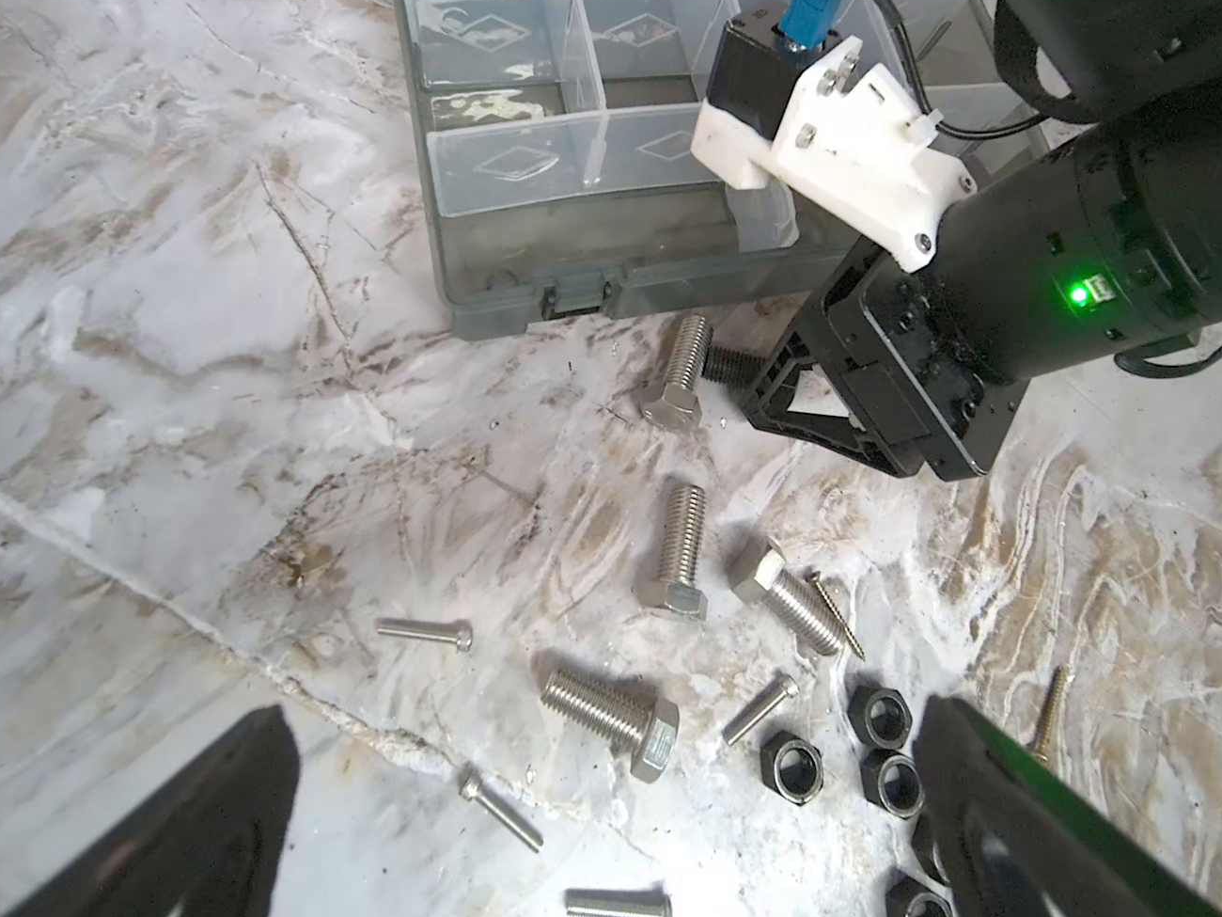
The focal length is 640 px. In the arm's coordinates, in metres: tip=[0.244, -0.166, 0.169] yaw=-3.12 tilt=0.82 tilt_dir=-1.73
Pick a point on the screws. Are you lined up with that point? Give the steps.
Screws: pixel (672, 544)
Spot straight below the gripper: (526, 677)
Gap right in the image ≈ 0.057 m
Gap up in the image ≈ 0.046 m
Image right, in the arm's axes = (cos(yaw), sin(yaw)) = (cos(-3.12), sin(-3.12)) = (-1.000, -0.022)
Image up, in the arm's axes = (-sin(yaw), cos(yaw)) = (0.022, -1.000)
Move = gap right × image right + gap up × image up = 0.057 × (-1.000, -0.022) + 0.046 × (0.022, -1.000) = (-0.056, -0.047) m
Target = tip + move = (0.244, -0.166) + (-0.056, -0.047) = (0.188, -0.213) m
Length of the move = √((-0.056)² + (-0.047)²) = 0.073 m
Lined up (within 0.02 m)? 0.073 ≥ 0.02, so no
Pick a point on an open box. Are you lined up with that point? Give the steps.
Open box: pixel (500, 298)
Spot straight below the gripper: (526, 677)
Gap right in the image ≈ -0.017 m
Gap up in the image ≈ 0.125 m
Image right, in the arm's axes = (cos(yaw), sin(yaw)) = (cos(-3.12), sin(-3.12)) = (-1.000, -0.022)
Image up, in the arm's axes = (-sin(yaw), cos(yaw)) = (0.022, -1.000)
Move = gap right × image right + gap up × image up = -0.017 × (-1.000, -0.022) + 0.125 × (0.022, -1.000) = (0.020, -0.125) m
Target = tip + move = (0.244, -0.166) + (0.020, -0.125) = (0.264, -0.291) m
Length of the move = √(0.020² + (-0.125)²) = 0.127 m
Lined up (within 0.02 m)? 0.127 ≥ 0.02, so no
